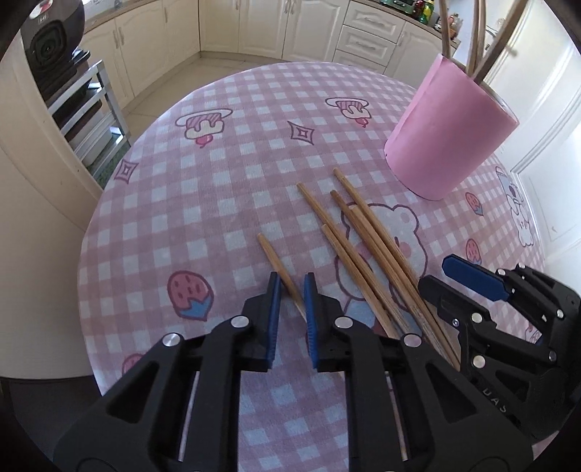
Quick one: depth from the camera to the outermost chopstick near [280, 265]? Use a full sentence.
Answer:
Along the camera's viewing axis, the outermost chopstick near [280, 265] is 129 mm out.
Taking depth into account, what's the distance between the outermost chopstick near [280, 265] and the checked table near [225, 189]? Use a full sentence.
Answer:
The outermost chopstick near [280, 265] and the checked table near [225, 189] are 64 mm apart.
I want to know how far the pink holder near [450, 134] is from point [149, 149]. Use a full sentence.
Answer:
Going straight from the pink holder near [450, 134] to point [149, 149] covers 232 mm.
